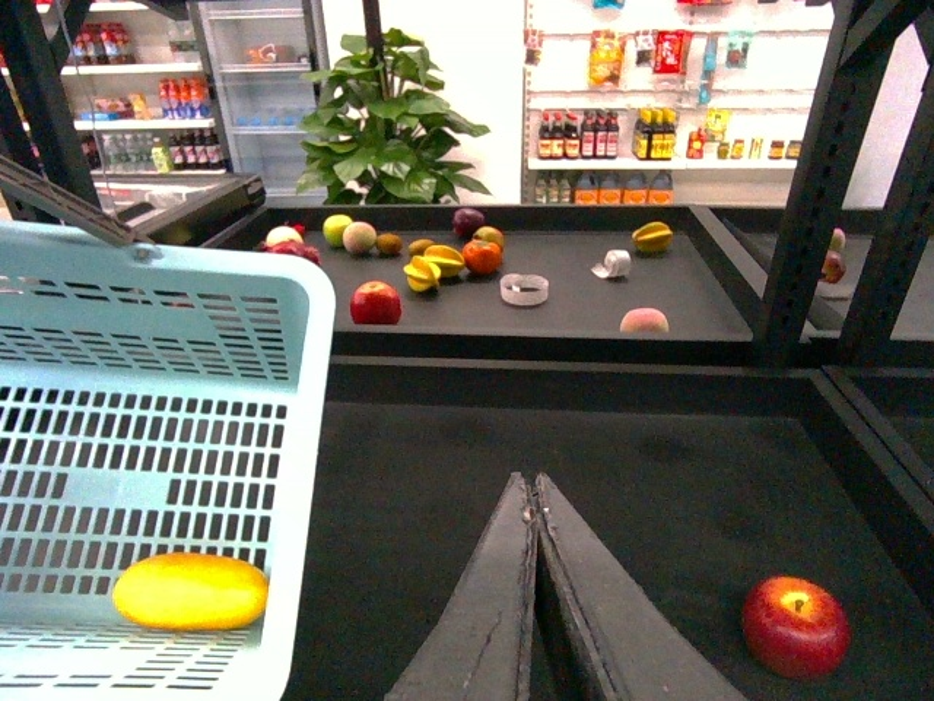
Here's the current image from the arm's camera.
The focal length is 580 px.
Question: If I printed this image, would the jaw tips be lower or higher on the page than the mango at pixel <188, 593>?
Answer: Higher.

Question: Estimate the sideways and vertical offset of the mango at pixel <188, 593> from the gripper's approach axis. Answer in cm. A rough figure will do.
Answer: 22 cm left, 30 cm down.

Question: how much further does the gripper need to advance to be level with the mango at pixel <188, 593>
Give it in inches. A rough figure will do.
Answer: 8 in.

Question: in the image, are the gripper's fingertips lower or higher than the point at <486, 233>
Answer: Lower.

